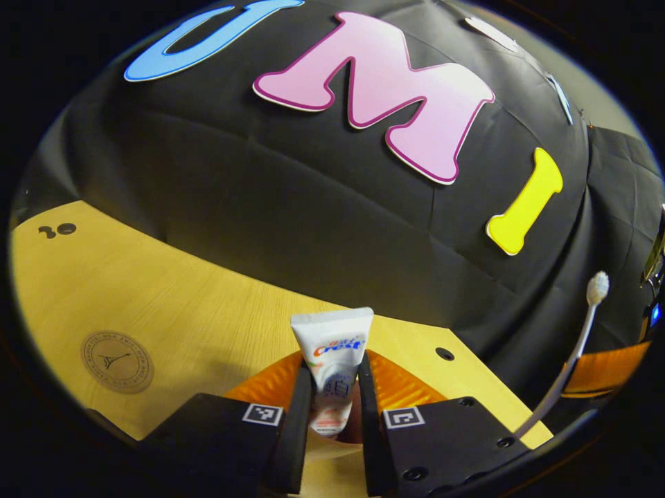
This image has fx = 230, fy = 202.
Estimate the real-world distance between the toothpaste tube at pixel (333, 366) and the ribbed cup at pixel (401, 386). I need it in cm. 3.8
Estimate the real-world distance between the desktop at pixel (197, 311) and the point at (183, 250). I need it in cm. 17.1
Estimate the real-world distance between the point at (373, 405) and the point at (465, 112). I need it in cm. 44.8
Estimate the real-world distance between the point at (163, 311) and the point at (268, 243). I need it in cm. 20.6
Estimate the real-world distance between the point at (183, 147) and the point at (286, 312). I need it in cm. 35.0
